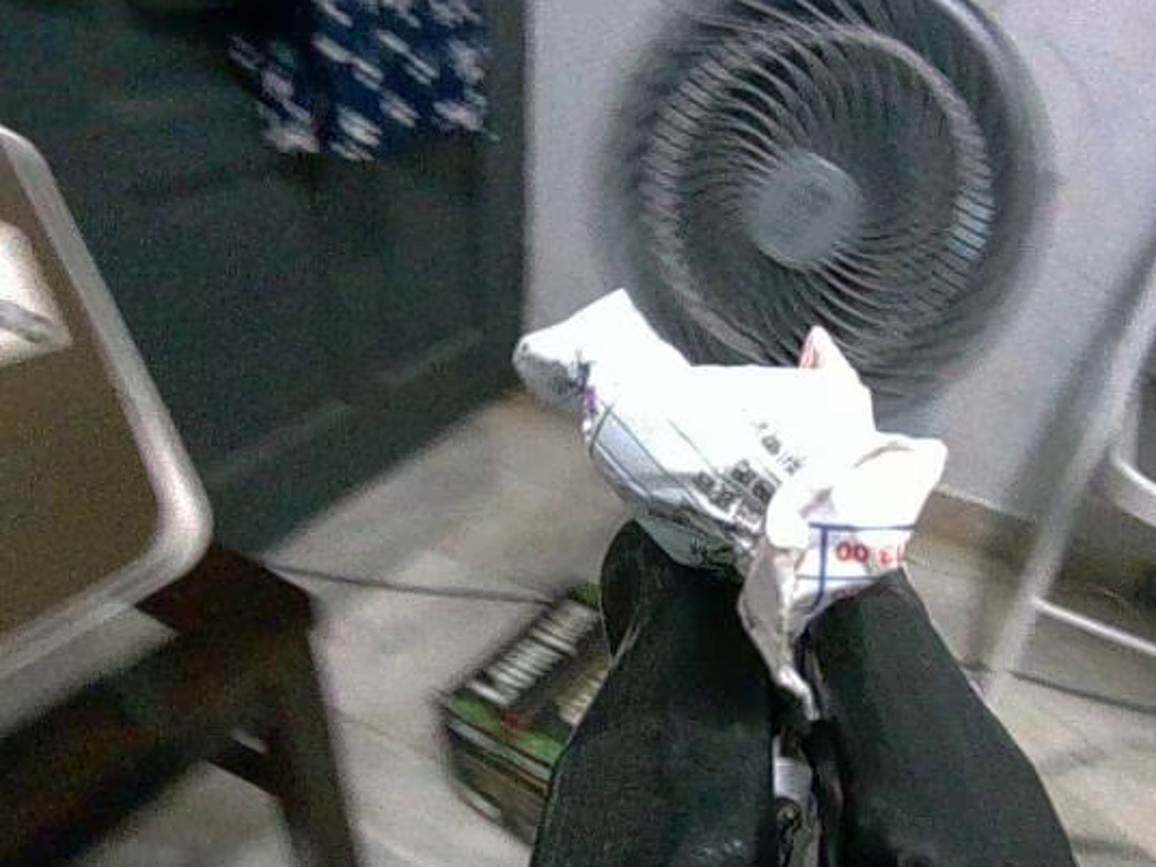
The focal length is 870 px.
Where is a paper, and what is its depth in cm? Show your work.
Pixel: (764, 473)
Endpoints: (657, 538), (853, 372)
Span in pixels = √((853 - 657)² + (538 - 372)²) = 257 px
True span ≈ 2.2 cm
Distance from the camera = focal length × true span / span in pixels = 870 × 2.2 / 257 = 7.4 cm
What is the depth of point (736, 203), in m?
0.51
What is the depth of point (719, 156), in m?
0.50
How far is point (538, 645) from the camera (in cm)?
90.3
